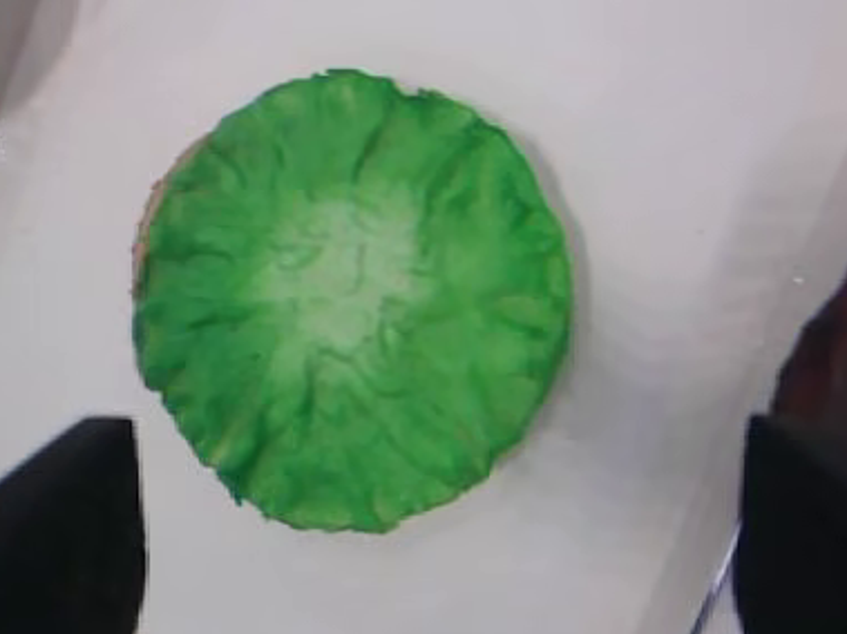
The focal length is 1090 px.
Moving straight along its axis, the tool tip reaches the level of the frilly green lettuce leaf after 16.4 cm.
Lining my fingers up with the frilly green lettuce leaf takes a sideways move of 2.2 cm to the left.
